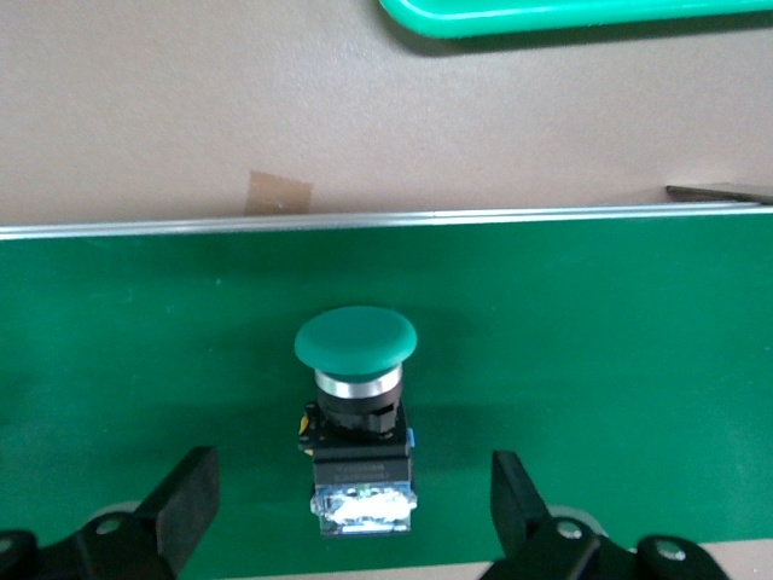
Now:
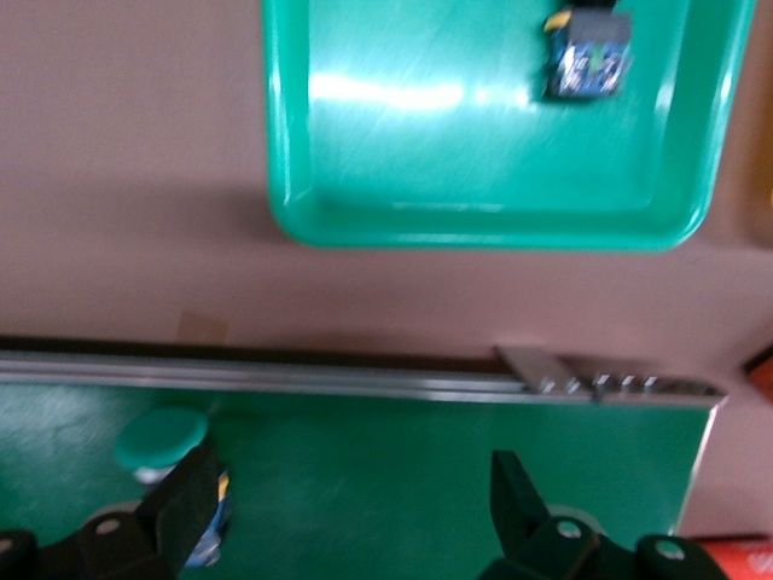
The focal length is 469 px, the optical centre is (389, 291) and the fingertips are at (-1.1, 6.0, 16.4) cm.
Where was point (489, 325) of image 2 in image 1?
[658, 158]
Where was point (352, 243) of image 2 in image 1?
[481, 31]
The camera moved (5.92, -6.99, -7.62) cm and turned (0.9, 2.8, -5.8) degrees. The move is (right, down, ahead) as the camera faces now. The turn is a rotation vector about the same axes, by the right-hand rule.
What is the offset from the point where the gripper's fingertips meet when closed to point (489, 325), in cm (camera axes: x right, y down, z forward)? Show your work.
In image 1: (658, 158)
Lens distortion: small
Without the rotation = (658, 158) rotated by (-0.9, -2.8, 5.8) degrees = (639, 195)
Disparity in x = 639 − 489 = 150 px
Pixels from centre = 639 − 389 = 250 px
Depth = (focal length × move right − pixels from centre × move ahead) ÷ disparity = (469 × 5.92 − 250 × (-7.62)) ÷ 150 = (2776.48 − (-1905)) ÷ 150 = 4681.48 ÷ 150 = 31.2 cm
Right of the camera = (x − centre x) × depth ÷ focal length = (489 − 389) × 31.2 ÷ 469 = 6.7 cm
Down from the camera = (y − centre y) × depth ÷ focal length = (325 − 291) × 31.2 ÷ 469 = 2.3 cm
Offset = (right, down, depth) − fingertips = (6.7, 2.3, 31.2) − (-1.1, 6.0, 16.4) = (7.8, -3.7, 14.8) cm
If I closed now, would that point be between the fingertips? no
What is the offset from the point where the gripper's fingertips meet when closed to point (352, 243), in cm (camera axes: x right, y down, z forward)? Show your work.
In image 1: (481, 31)
Lens distortion: small
Without the rotation = (481, 31) rotated by (-0.9, -2.8, 5.8) degrees = (482, 52)
Disparity in y = 52 − 243 = -191 px
Pixels from centre = 52 − 291 = -239 px
Depth = (focal length × move down − pixels from centre × move ahead) ÷ disparity = (469 × (-6.99) − (-239) × (-7.62)) ÷ (-191) = (-3278.31 − 1821.18) ÷ (-191) = -5099.49 ÷ (-191) = 26.7 cm
Right of the camera = (x − centre x) × depth ÷ focal length = (352 − 389) × 26.7 ÷ 469 = -2.1 cm
Down from the camera = (y − centre y) × depth ÷ focal length = (243 − 291) × 26.7 ÷ 469 = -2.7 cm
Offset = (right, down, depth) − fingertips = (-2.1, -2.7, 26.7) − (-1.1, 6.0, 16.4) = (-1.0, -8.7, 10.3) cm
If I closed now, would that point be between the fingertips? no
